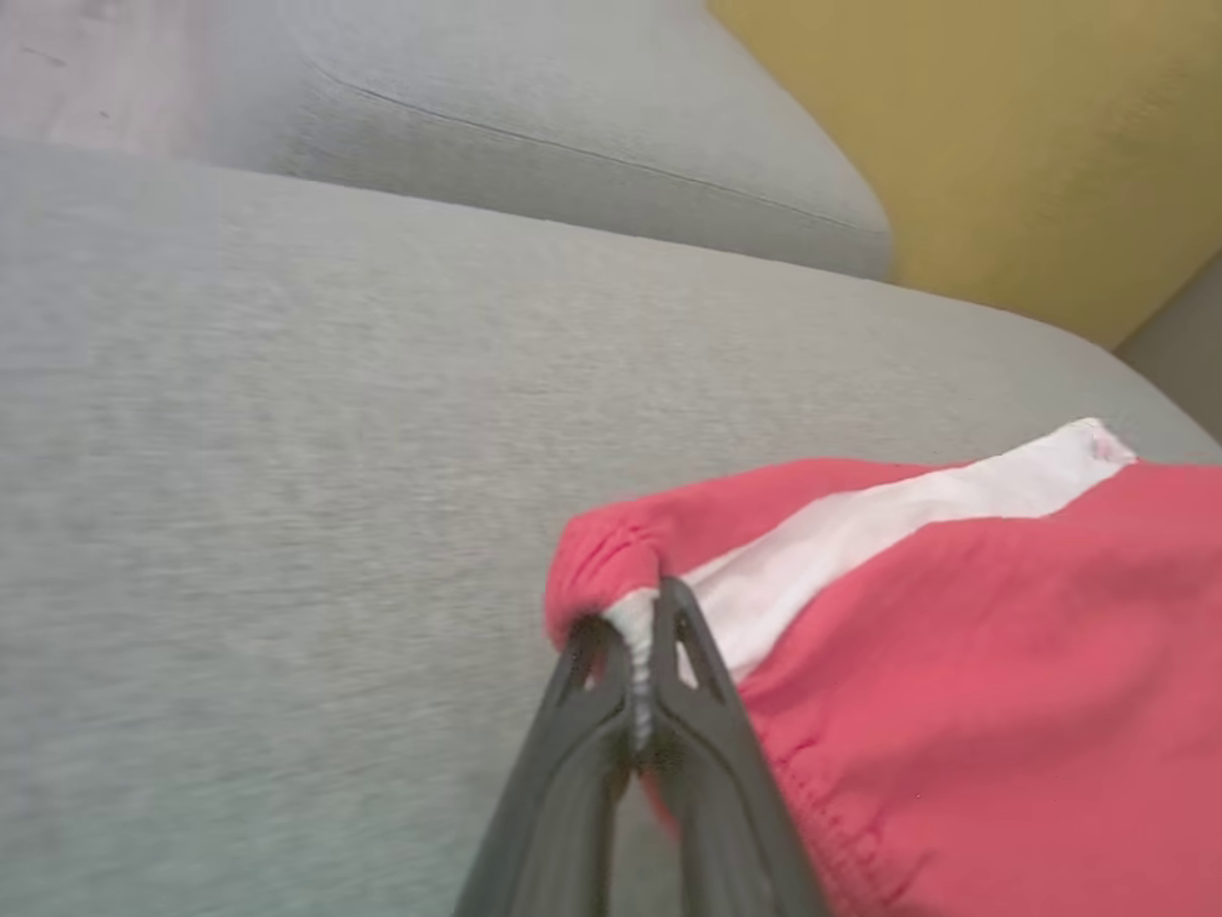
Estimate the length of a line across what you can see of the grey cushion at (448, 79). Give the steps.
Real size ≈ 53.7 cm
Opposite edges: (201, 36), (835, 147)
Size in pixels = √((835 − 201)² + (147 − 36)²) = 644 px
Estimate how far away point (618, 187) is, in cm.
49.4
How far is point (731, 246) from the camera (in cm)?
56.0
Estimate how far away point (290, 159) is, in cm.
41.5
